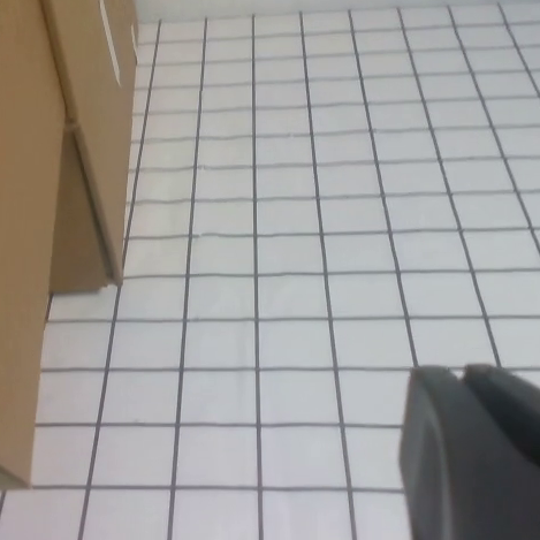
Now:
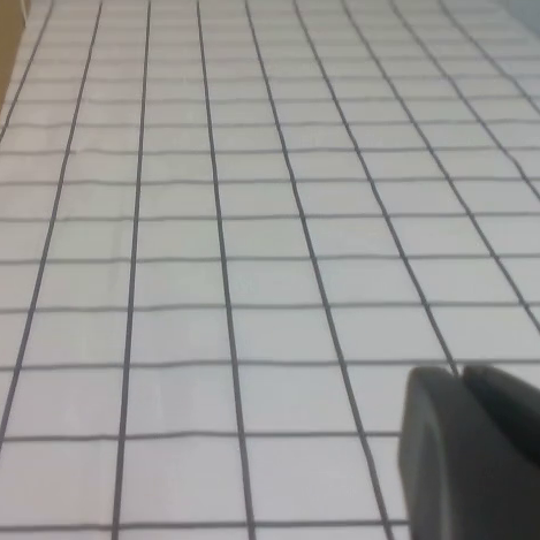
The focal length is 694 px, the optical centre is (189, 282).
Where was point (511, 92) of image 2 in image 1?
out of view
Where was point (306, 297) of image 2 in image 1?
hidden
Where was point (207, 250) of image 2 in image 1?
[321, 356]
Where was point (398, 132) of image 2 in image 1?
[501, 205]
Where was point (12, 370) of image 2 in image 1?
[169, 486]
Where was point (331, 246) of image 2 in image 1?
[433, 353]
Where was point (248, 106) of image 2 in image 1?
[353, 170]
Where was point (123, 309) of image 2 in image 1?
[253, 423]
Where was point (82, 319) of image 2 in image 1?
[220, 433]
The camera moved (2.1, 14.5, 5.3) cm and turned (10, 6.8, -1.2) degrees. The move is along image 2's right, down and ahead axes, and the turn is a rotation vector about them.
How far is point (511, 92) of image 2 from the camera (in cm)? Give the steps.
In image 1: out of view, so can't triangulate
Estimated depth ≈ 53.7 cm
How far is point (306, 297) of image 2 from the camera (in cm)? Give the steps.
In image 1: hidden, so can't triangulate
Estimated depth ≈ 35.6 cm
